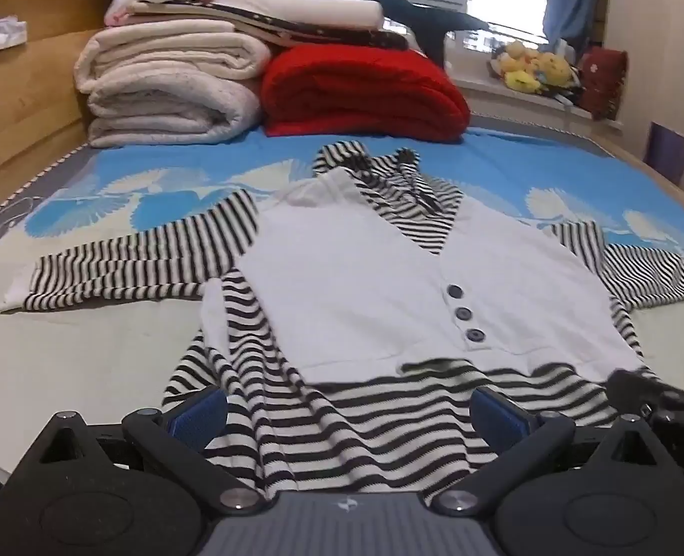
How far do you reckon the point at (122, 513) is from the point at (602, 466)? (in metres)
0.094 m
How far do you reckon the point at (640, 85) is from the point at (565, 445)? (in metres)
2.077 m
How far do you reckon the point at (131, 428) is from the point at (348, 518)? (in metres)
0.061 m
Which is farther from the spot the photo was taken from, the point at (348, 518) or the point at (565, 445)?
the point at (565, 445)
